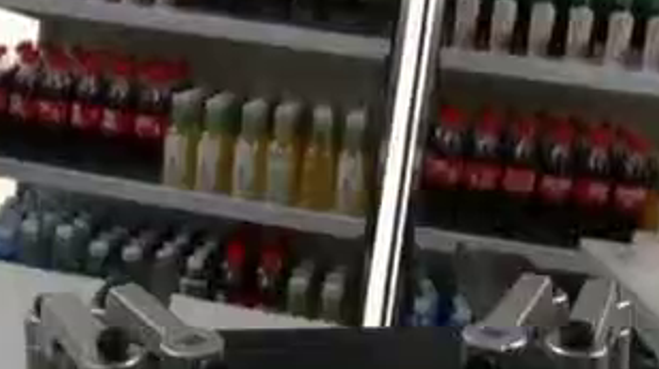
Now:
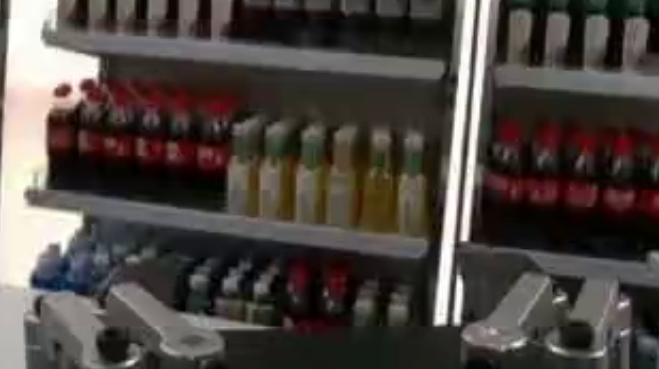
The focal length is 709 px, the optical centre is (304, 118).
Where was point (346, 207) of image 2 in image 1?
[284, 184]
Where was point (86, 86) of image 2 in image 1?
[22, 48]
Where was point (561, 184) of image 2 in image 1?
[500, 169]
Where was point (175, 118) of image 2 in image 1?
[114, 85]
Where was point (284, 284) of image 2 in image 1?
[219, 260]
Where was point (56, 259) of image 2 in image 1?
out of view
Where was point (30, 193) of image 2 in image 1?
out of view
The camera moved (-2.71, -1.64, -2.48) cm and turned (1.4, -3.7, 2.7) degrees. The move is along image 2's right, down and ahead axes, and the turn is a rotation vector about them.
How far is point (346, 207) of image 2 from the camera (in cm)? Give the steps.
In image 1: (284, 184)
Lens distortion: small
With the camera's turn undone = (284, 184) rotated by (-1.4, 3.7, -2.7) degrees = (333, 201)
Disparity in x = 333 - 346 = -13 px
Pixels from centre = 333 - 304 = 29 px
Depth = (focal length × move right - pixels from centre × move ahead) / disparity = (709 × (-2.71) - 29 × (-2.48)) / (-13) = (-1921.39 - (-71.92)) / (-13) = -1849.47 / (-13) = 142.3 cm
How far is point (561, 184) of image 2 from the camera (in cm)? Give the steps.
In image 1: (500, 169)
Lens distortion: small
With the camera's turn undone = (500, 169) rotated by (-1.4, 3.7, -2.7) degrees = (553, 177)
Disparity in x = 553 - 561 = -8 px, too small to triangulate
Depth by eye ≈ 136.7 cm
